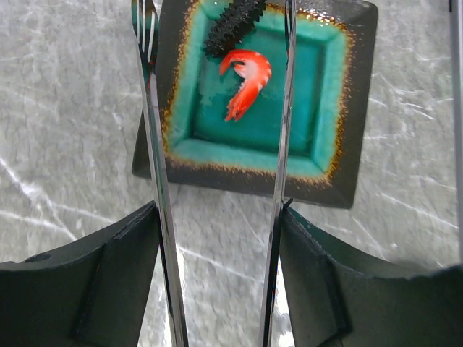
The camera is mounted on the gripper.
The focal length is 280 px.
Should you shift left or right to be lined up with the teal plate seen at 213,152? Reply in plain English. To line up with the teal plate seen at 213,152, the gripper must shift left.
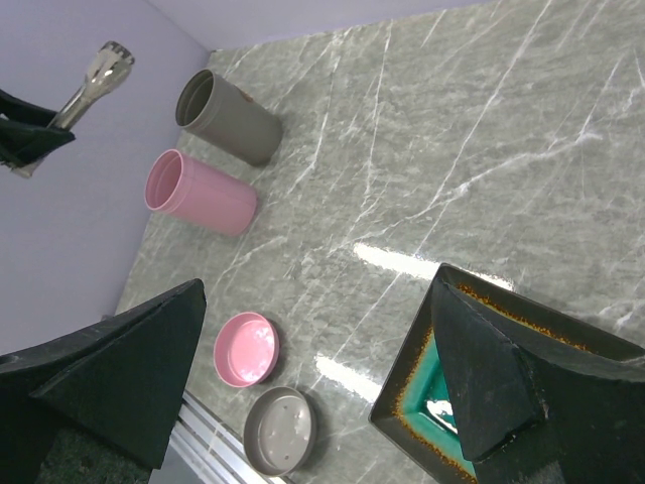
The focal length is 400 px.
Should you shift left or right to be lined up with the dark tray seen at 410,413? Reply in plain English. To line up with the dark tray seen at 410,413, the gripper must shift right.
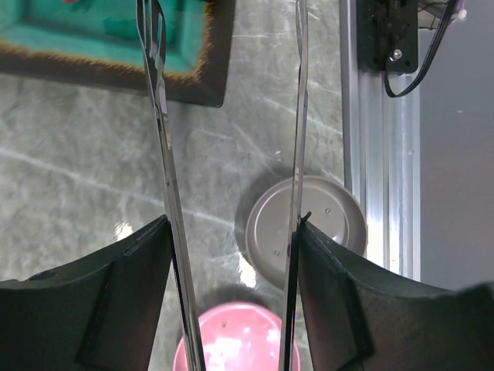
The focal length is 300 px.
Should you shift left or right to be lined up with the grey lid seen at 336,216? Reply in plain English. To line up with the grey lid seen at 336,216, the gripper must shift right.
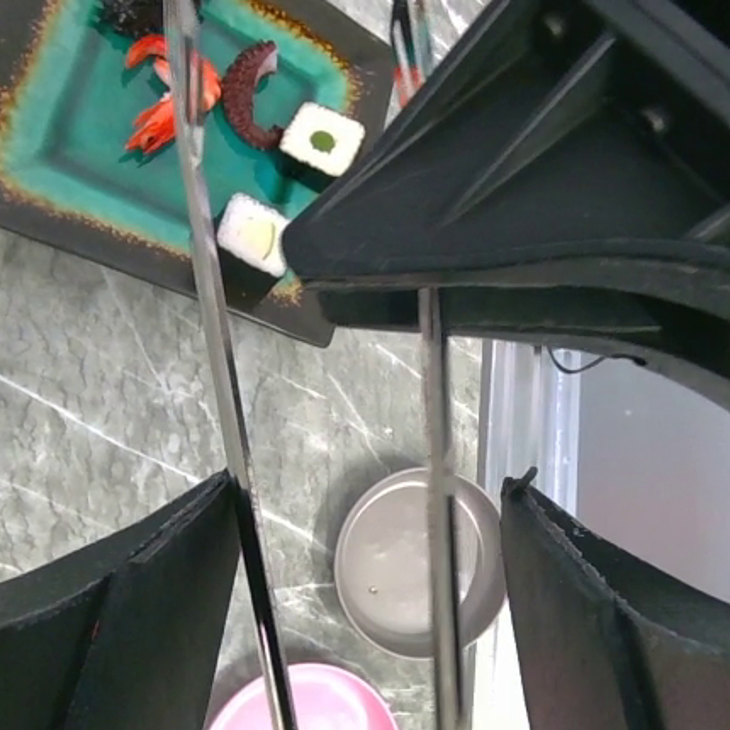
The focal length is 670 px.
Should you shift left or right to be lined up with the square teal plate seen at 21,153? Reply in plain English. To line up with the square teal plate seen at 21,153, the gripper must shift left.
